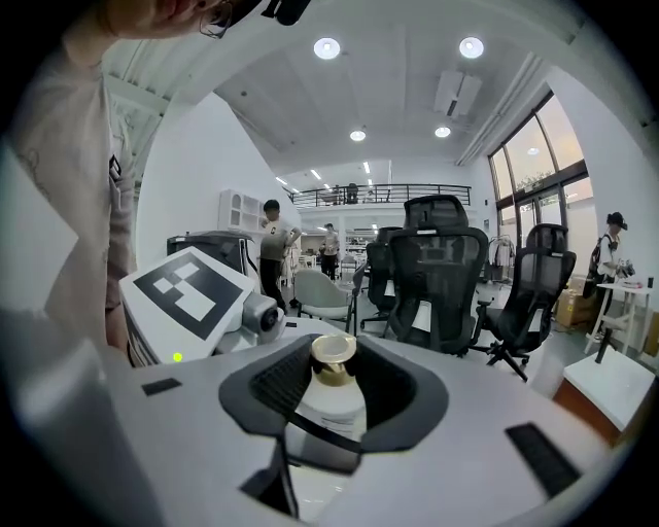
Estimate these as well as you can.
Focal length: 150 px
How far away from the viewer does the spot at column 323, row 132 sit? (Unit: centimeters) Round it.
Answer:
438cm
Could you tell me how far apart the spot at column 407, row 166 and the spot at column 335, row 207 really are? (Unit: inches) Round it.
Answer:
122in
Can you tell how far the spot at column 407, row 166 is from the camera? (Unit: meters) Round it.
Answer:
4.82m
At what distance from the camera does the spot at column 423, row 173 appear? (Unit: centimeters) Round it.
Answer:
470cm
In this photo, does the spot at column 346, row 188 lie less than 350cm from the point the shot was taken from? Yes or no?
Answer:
No
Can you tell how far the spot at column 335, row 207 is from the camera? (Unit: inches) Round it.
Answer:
225in
